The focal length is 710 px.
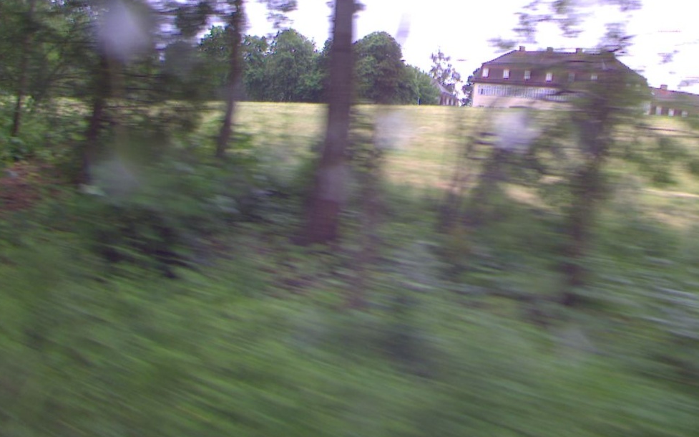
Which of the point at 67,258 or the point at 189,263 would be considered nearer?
the point at 189,263

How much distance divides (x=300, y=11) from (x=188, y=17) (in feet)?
4.01

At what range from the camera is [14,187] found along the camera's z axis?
9159 mm

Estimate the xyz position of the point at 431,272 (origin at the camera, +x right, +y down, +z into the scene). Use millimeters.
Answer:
(611, 383, 5225)

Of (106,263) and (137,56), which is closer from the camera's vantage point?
(106,263)

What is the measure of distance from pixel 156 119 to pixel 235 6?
1876mm

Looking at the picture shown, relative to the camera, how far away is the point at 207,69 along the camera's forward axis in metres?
8.54

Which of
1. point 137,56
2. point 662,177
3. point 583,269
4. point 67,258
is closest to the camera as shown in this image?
point 583,269

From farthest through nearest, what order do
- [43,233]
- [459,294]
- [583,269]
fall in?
[43,233] → [459,294] → [583,269]

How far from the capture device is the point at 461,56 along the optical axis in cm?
590

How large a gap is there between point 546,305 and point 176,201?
2584 mm

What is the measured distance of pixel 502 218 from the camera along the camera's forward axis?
6725 millimetres

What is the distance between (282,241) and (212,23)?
3202 mm

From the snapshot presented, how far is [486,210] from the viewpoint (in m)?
6.88

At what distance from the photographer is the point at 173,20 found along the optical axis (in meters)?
8.17

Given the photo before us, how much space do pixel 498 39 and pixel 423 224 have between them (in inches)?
91.1

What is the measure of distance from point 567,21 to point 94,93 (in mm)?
4987

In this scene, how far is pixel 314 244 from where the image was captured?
18.8ft

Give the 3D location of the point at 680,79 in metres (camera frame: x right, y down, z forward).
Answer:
(3.24, -1.31, 6.52)

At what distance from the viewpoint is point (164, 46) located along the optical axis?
8037 millimetres

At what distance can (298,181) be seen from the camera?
808cm

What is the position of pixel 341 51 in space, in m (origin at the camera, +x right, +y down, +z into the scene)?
(-0.05, -1.29, 5.64)

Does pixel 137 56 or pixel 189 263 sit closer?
pixel 189 263
